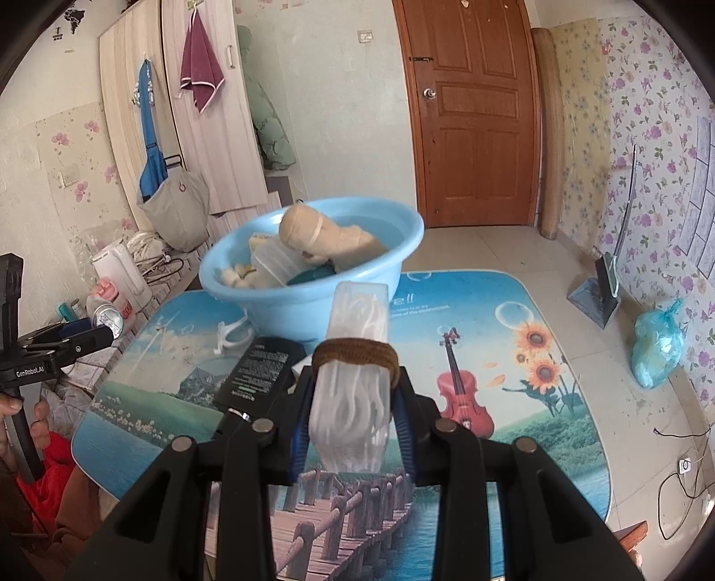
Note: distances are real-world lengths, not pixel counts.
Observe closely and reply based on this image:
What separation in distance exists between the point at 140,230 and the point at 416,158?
1.53m

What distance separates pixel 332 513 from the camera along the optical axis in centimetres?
14.3

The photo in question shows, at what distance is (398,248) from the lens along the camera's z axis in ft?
0.72

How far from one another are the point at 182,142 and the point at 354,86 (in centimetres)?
97.3

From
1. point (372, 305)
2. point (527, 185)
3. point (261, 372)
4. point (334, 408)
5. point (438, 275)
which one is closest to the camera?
point (334, 408)

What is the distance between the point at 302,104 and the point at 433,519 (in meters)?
1.72

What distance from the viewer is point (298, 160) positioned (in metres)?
1.46

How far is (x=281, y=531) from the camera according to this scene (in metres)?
0.13

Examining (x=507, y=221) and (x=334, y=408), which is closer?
(x=334, y=408)

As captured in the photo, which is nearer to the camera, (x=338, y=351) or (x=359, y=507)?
(x=338, y=351)

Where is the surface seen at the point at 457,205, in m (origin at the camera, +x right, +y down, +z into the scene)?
(0.666, -0.619, 1.601)

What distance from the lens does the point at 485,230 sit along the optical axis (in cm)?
162.5

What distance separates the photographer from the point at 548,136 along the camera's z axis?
3.767 feet

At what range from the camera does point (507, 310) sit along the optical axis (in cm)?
28.1

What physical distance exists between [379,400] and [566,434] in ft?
0.61

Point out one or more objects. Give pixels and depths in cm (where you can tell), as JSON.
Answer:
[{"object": "basin", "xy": [402, 237]}, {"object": "table", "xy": [536, 393], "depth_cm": 19.0}, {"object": "black box", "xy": [255, 371], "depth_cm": 22.8}]

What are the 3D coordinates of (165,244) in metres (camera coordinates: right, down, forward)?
(-0.757, -0.230, 0.895)

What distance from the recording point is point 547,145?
1.19 meters
